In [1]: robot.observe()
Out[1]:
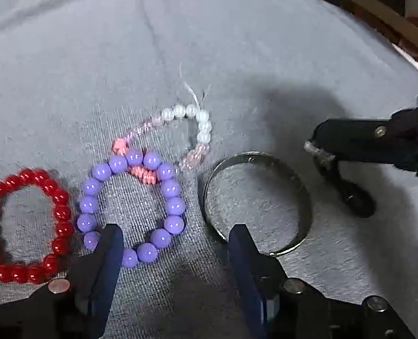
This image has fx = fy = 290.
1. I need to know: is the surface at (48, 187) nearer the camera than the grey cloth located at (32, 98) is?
yep
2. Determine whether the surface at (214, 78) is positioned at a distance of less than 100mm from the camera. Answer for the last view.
nope
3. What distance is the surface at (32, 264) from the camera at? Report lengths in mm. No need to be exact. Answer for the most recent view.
roughly 113mm
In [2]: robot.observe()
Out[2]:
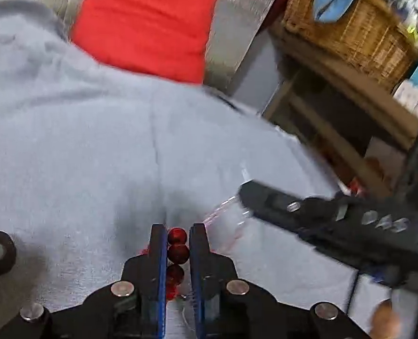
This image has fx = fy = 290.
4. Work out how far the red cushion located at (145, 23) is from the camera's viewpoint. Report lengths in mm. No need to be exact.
roughly 707mm
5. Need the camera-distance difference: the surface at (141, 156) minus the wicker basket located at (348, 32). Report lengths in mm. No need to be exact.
roughly -240mm
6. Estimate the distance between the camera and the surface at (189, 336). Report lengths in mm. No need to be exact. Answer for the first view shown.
roughly 107mm
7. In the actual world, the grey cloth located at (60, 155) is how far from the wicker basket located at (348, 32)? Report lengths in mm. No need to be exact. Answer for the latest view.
roughly 711mm
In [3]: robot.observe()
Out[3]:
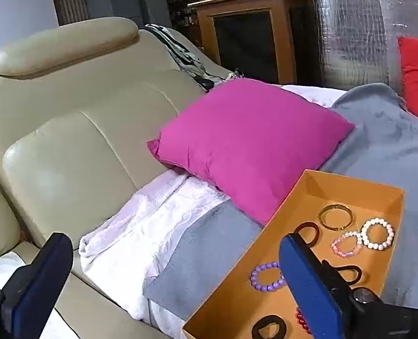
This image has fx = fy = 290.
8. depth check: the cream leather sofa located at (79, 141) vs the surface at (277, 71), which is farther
the surface at (277, 71)
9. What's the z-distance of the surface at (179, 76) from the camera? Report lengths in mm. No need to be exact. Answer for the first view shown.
roughly 213mm
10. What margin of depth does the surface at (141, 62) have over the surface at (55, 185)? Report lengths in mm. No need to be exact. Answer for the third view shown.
roughly 319mm
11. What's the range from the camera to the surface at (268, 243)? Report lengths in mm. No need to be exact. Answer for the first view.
roughly 142mm
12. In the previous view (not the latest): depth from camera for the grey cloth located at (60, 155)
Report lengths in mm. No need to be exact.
roughly 313mm
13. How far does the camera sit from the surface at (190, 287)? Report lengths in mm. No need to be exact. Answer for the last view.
roughly 428mm
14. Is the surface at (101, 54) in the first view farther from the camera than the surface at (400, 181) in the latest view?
nope
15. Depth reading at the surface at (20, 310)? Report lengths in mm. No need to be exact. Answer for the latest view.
roughly 70mm
